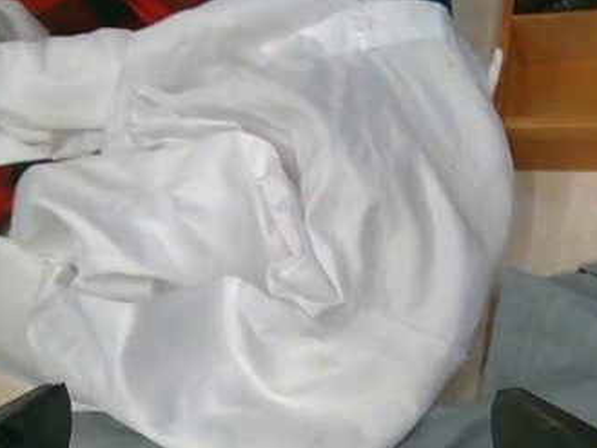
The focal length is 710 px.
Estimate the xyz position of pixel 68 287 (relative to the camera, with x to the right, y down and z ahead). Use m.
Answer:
(-0.147, 0.041, 0.452)

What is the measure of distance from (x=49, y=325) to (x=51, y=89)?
0.191 m

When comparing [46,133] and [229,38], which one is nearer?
[229,38]

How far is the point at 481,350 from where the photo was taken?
1.326 feet

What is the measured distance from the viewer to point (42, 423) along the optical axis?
12.8 centimetres

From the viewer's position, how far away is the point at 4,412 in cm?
11.6

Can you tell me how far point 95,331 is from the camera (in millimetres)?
411

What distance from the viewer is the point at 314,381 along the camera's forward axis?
0.395 metres

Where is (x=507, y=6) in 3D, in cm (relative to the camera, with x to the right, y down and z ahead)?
(13.8, -14.3, 48.3)

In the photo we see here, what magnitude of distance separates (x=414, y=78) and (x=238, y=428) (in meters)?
0.227

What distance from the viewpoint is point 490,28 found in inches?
21.32

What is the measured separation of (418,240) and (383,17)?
141mm

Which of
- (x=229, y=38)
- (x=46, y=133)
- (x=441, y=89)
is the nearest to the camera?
(x=441, y=89)

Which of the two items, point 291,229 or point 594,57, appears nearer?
point 291,229

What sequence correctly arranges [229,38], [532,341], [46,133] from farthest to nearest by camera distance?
1. [46,133]
2. [229,38]
3. [532,341]

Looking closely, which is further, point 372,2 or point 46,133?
point 46,133

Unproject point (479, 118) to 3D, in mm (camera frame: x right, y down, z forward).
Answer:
(106, -61, 423)

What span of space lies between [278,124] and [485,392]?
0.200 m

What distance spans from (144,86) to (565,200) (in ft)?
0.958

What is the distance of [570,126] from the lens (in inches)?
16.71

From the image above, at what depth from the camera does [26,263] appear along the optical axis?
56.5 centimetres

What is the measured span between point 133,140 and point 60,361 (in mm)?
155

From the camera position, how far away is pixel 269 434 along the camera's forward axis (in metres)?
0.388
